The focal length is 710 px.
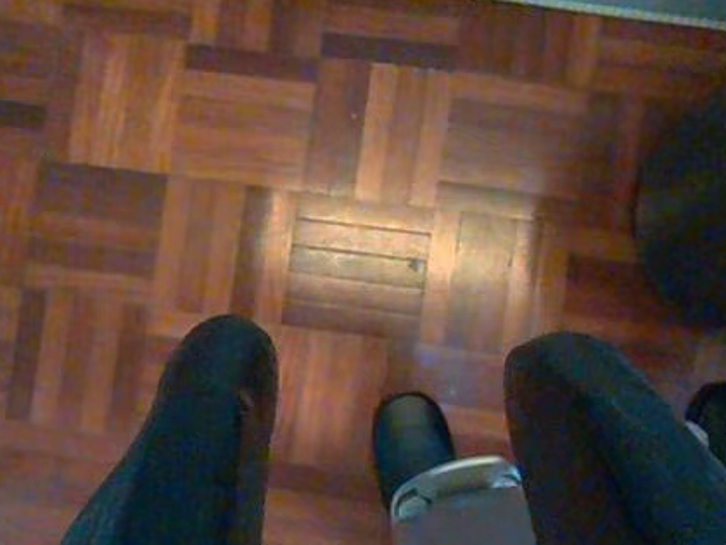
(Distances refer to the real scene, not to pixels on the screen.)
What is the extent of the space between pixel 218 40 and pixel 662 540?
67.4 centimetres

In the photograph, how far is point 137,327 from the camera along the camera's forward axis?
65.3 centimetres

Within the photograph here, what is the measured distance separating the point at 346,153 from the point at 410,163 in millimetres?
60

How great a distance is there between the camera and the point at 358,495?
638 mm

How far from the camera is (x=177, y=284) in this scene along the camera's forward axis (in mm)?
656

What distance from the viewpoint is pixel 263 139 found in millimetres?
664

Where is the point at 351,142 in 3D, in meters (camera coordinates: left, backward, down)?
(0.011, -0.664, -0.120)

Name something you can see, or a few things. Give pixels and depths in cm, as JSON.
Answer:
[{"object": "parquet floor", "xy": [130, 168], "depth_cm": 66.3}]

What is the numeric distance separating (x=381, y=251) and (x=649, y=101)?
284 millimetres

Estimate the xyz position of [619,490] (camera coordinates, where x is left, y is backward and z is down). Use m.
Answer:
(-0.025, -0.068, 0.021)

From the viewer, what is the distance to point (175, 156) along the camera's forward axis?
26.13 inches

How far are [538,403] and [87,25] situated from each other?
692 millimetres

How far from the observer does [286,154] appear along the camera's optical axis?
26.12 inches

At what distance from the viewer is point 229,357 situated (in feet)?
0.279

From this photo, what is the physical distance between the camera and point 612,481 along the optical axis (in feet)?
0.228
